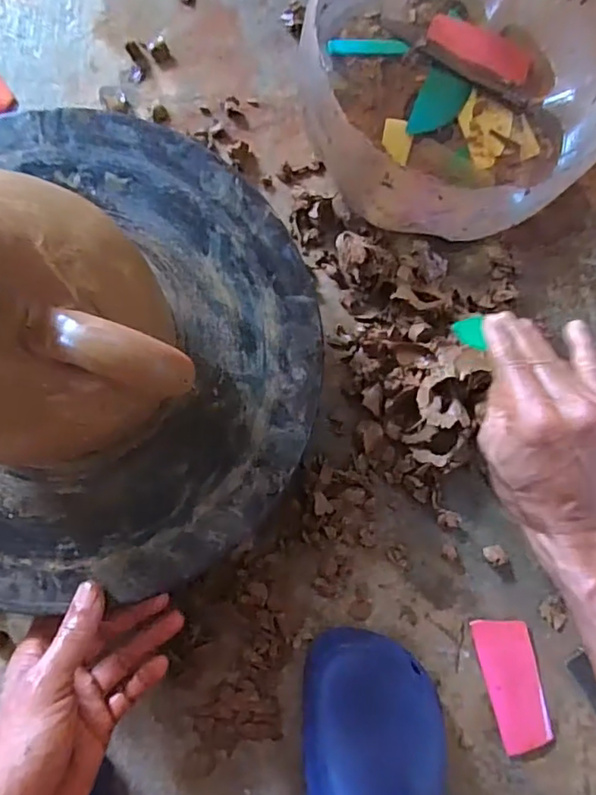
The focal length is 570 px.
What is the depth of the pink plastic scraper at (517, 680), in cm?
48.9
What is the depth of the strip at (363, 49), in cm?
49.9
